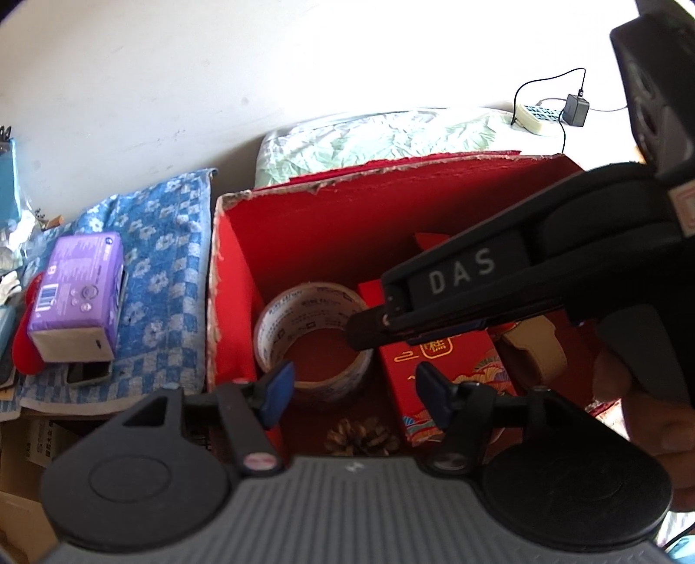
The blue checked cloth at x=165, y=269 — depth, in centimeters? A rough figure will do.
35
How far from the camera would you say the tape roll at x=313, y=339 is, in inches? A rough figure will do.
10
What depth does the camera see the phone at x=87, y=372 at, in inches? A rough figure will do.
10
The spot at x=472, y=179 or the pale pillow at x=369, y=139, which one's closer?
spot at x=472, y=179
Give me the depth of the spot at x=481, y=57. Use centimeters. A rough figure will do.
48
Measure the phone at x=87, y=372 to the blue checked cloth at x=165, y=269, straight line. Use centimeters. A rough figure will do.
16
